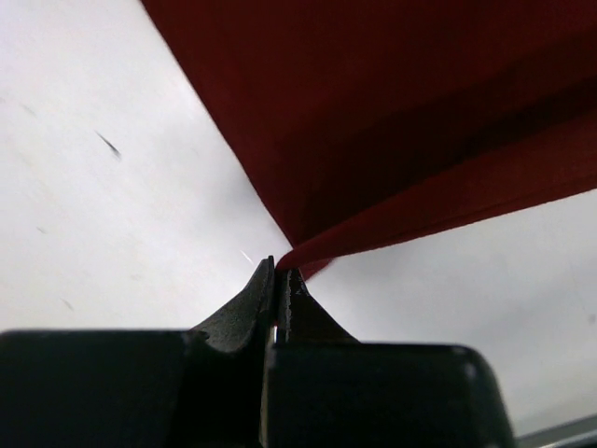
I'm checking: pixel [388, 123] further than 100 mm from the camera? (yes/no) Yes.
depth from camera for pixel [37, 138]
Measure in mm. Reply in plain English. Around 178 mm.
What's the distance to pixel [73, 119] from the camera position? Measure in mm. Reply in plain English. Roughly 173 mm.
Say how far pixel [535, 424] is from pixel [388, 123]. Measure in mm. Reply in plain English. Around 238 mm, point to point.
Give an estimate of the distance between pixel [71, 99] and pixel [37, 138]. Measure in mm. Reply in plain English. My estimate is 29 mm.
